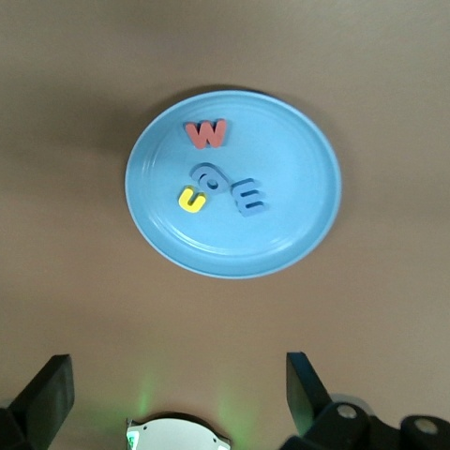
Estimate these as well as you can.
gripper line-up move for the blue plate at (270,185):
76 mm right, 77 mm up
the blue plate at (270,185) forward offset from the jaw tips along the approach axis:
195 mm
